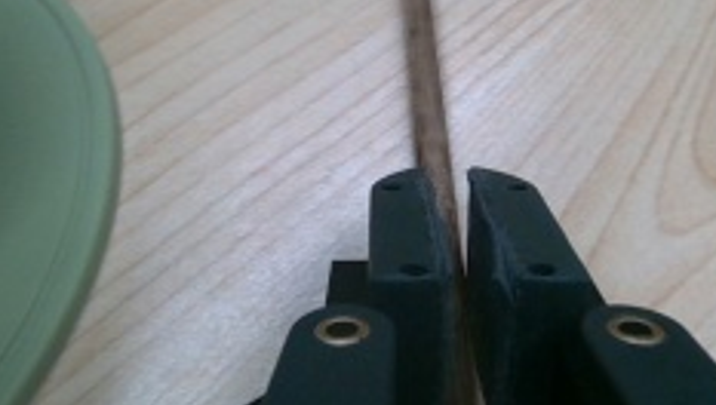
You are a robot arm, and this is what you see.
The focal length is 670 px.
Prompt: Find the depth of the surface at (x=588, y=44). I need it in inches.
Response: 5.4

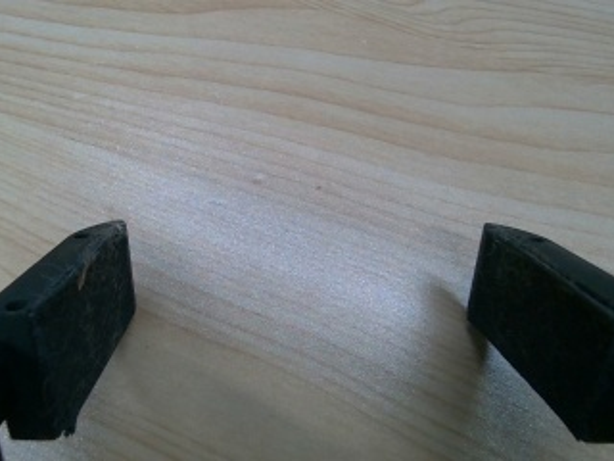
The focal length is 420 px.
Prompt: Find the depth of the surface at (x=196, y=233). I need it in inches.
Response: 4.3

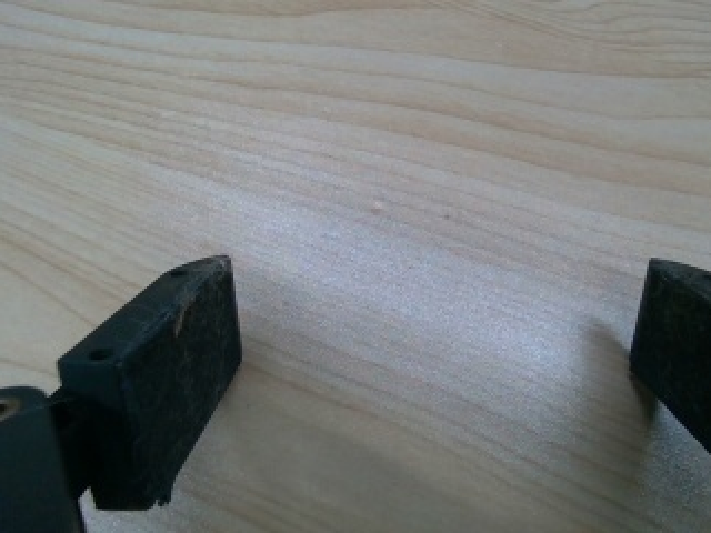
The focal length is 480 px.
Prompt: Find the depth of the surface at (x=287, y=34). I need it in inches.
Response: 5.8

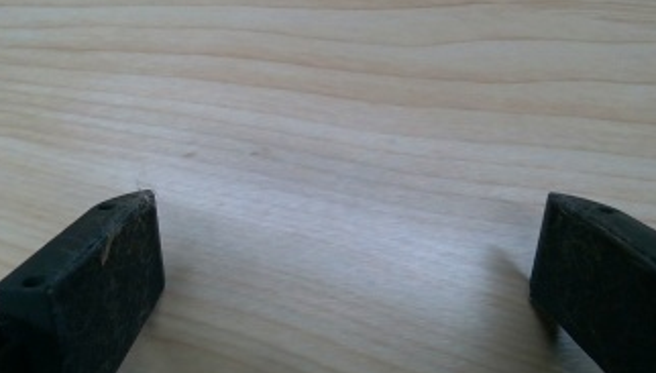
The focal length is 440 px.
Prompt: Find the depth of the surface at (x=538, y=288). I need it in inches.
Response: 3.8

